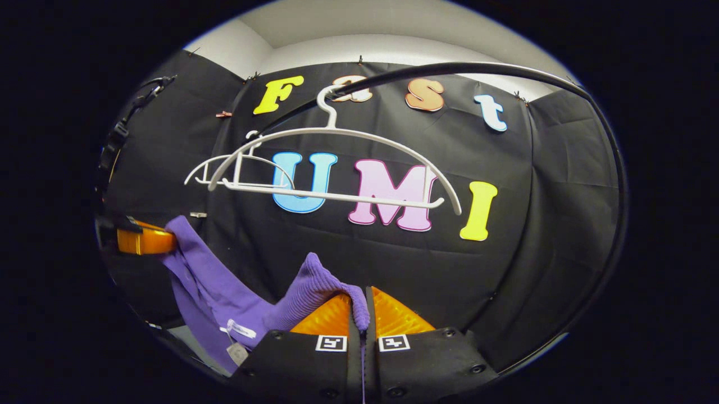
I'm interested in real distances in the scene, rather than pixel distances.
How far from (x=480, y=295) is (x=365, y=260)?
0.744 m

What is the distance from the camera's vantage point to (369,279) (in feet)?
2.525

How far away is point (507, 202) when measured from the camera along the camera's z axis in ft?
2.298

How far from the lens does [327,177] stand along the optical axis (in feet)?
2.521

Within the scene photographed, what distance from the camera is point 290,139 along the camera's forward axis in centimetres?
77.5

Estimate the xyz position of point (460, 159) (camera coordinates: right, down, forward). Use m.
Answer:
(0.464, -0.249, 0.713)

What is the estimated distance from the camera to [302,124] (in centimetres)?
76.6

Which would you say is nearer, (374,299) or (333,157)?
(374,299)

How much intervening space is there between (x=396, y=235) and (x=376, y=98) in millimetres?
745

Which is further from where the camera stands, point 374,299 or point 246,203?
point 246,203

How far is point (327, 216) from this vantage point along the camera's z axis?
2.511 ft

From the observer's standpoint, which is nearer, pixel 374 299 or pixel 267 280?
pixel 374 299

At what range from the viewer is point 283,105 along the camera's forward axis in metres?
0.770

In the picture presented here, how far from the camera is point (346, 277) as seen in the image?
77.7cm

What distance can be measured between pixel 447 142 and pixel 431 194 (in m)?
0.293

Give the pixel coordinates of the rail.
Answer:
(460,70)

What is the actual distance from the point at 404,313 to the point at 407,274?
2.449 ft

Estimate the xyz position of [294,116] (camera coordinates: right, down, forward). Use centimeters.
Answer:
(-13.4, -20.7, 30.3)
